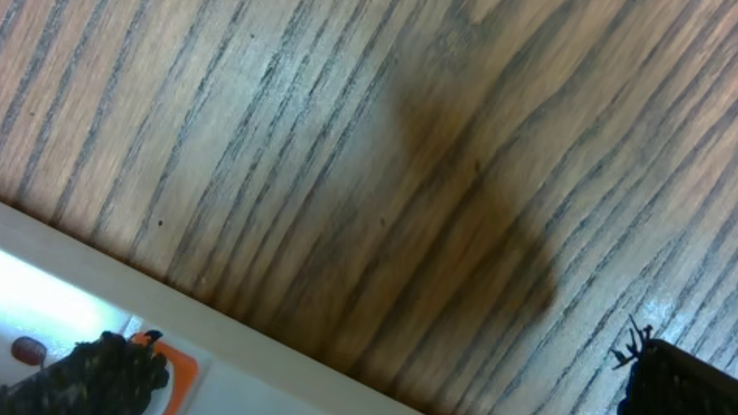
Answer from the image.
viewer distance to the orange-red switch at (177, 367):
10.7 centimetres
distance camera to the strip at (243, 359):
11.1 centimetres
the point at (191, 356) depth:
10.7 centimetres
